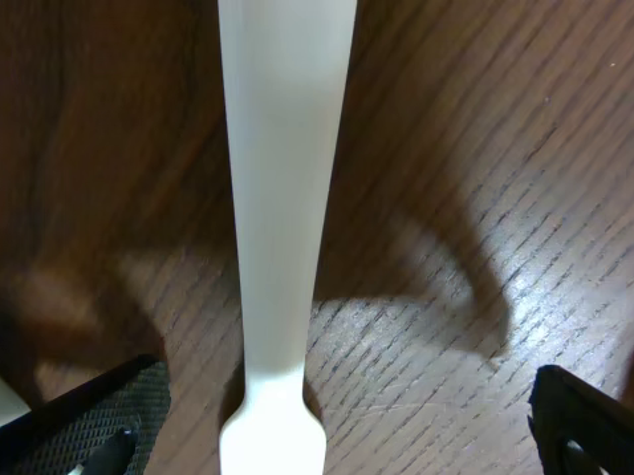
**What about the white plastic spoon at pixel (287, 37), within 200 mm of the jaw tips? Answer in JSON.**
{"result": true}

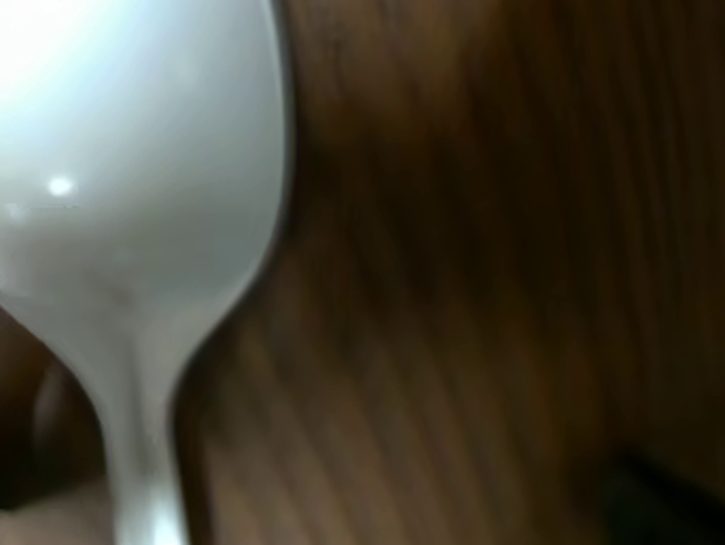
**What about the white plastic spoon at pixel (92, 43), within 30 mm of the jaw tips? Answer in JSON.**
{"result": false}

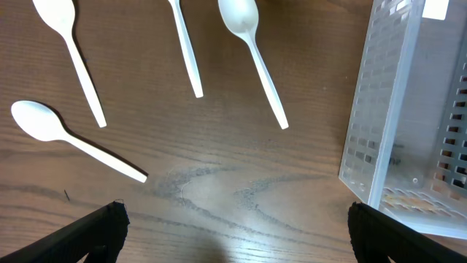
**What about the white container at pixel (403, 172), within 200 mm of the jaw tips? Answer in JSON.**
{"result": false}

